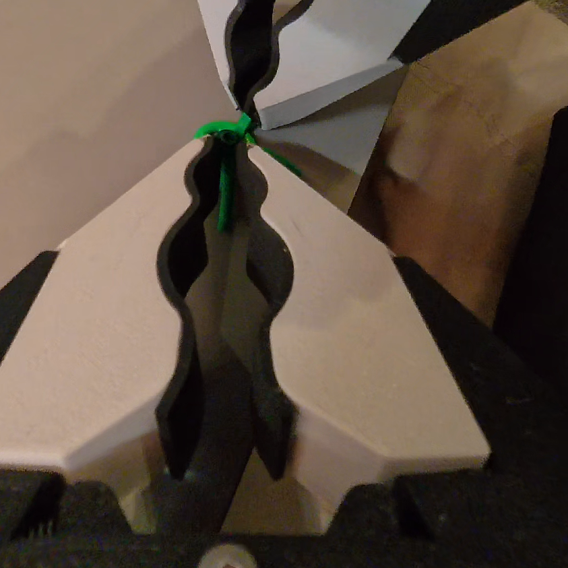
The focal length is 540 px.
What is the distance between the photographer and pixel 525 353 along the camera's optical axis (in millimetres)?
167

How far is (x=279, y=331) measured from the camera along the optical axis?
0.083m

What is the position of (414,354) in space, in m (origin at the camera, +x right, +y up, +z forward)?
(0.018, -0.009, 0.082)

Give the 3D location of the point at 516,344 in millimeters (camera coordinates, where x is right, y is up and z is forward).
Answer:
(67, -15, 170)

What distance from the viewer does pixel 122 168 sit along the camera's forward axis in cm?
14.5

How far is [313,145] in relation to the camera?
0.533 ft

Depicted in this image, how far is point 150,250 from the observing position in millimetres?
95

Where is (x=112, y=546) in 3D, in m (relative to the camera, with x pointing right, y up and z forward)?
(-0.017, -0.025, 0.055)

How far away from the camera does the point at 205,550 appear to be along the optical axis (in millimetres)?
56

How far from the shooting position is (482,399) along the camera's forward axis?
77 millimetres

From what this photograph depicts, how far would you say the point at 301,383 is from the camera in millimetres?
76

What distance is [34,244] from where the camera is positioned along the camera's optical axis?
0.135 meters
